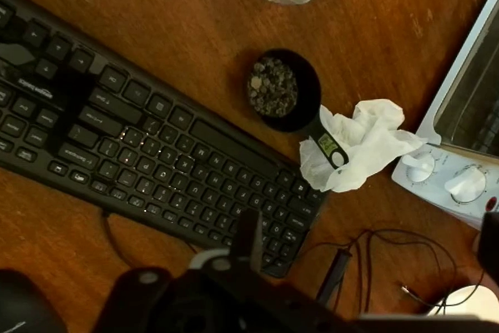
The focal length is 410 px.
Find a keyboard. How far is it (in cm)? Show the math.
Location: (51, 108)
Edges: (82, 199), (138, 67)
Span in the image = √((138 − 82)² + (199 − 67)²) = 143 px
True span ≈ 13.5 cm
Depth = focal length × true span / span in the image = 410 × 13.5 / 143 = 38.7 cm
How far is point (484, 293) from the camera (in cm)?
69.9
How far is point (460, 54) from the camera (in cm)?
52.5
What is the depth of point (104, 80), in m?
0.37
